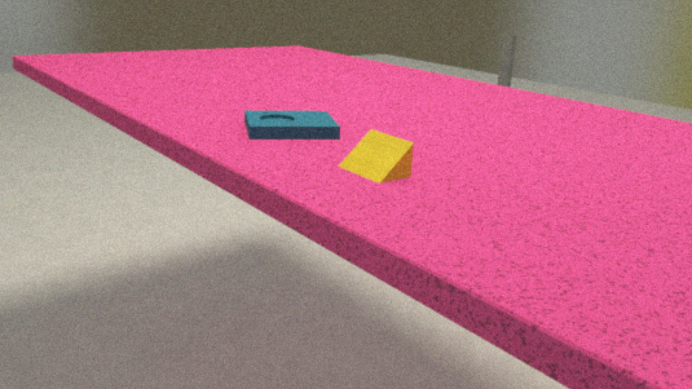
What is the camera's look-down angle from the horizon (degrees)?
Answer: 19 deg
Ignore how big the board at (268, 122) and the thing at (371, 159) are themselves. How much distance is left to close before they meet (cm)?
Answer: 9.6 cm
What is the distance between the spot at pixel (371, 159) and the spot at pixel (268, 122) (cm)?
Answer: 18.7 cm
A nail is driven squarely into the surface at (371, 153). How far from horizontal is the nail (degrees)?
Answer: 51 deg
